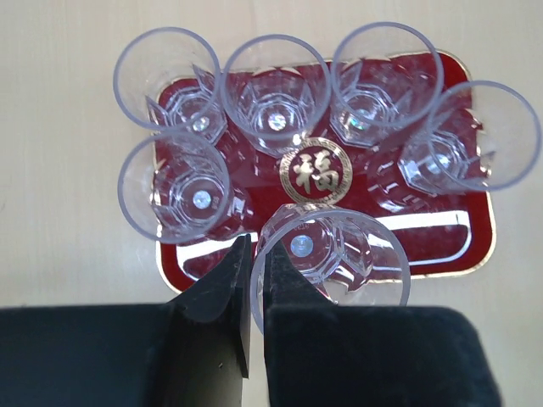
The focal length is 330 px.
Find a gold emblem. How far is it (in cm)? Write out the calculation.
Position in the image: (316, 173)
Endpoints: (280, 168), (351, 172)
Size in pixels = sqrt((351 - 280)^2 + (172 - 168)^2) = 71 px
Real size ≈ 5.4 cm
Distance = focal length * real size / size in pixels = 330 * 5.4 / 71 = 25.1 cm
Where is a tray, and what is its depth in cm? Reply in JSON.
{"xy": [445, 233], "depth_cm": 24.4}
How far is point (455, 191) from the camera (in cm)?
24.2
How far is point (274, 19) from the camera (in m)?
0.271
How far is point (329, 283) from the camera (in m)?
0.200
